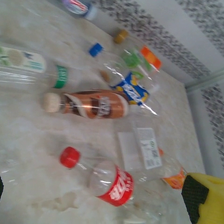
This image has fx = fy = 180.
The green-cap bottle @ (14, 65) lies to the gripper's left.
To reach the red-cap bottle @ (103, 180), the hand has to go right.
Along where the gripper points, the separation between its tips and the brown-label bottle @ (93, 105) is 22.7 cm.
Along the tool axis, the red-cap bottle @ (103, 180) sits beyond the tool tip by 14.5 cm.
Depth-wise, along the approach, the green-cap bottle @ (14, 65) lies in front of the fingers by 17.0 cm.
